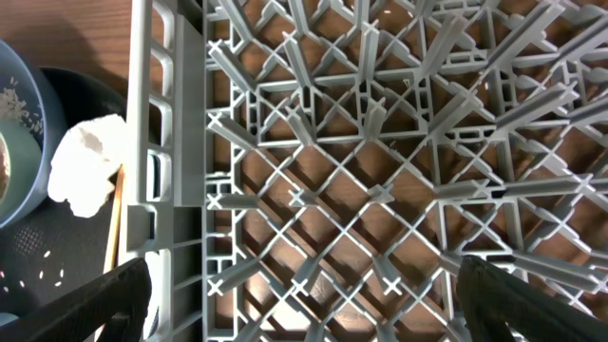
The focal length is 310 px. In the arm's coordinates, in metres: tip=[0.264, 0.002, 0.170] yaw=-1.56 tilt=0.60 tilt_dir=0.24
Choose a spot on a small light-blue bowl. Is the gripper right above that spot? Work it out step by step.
Small light-blue bowl: pixel (41, 104)
Going straight down, the gripper lands at: (332, 241)
Offset right in the picture ≈ -0.252 m
Offset up in the picture ≈ 0.117 m
Picture right, in the arm's axes = (cos(yaw), sin(yaw)) = (cos(-1.56), sin(-1.56)) = (0.011, -1.000)
Picture up, in the arm's axes = (-sin(yaw), cos(yaw)) = (1.000, 0.011)
Move = offset right · picture right + offset up · picture up = -0.252 · (0.011, -1.000) + 0.117 · (1.000, 0.011) = (0.114, 0.253) m
Goal = tip + move = (0.264, 0.002) + (0.114, 0.253) = (0.378, 0.255) m
Distance to move = √(0.114² + 0.253²) = 0.277 m
Lined up (within 0.02 m)? 0.277 ≥ 0.02, so no
